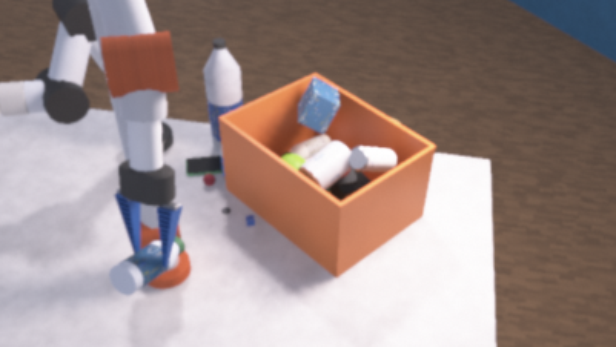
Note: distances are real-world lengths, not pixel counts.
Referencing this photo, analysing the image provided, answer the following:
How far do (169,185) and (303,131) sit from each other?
82.8 cm

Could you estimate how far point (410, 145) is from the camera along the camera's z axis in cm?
148.5

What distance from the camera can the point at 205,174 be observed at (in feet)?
5.534

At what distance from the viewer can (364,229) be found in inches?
55.05

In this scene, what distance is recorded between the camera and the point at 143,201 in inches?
36.74

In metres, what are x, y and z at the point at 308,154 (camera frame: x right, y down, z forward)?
(0.002, -0.046, 1.646)

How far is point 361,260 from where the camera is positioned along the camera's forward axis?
4.796 ft

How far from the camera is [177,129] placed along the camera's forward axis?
1.838 m

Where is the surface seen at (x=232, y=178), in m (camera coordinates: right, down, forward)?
(-0.181, 0.016, 1.594)

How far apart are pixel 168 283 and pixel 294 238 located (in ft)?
0.970

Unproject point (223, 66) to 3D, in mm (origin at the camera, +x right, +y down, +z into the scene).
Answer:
(-201, -255, 1602)

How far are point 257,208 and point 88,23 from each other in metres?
0.547

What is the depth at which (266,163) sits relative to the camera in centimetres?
143.2

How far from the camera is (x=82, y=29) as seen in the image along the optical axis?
1.473 metres

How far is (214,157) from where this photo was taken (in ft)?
5.686
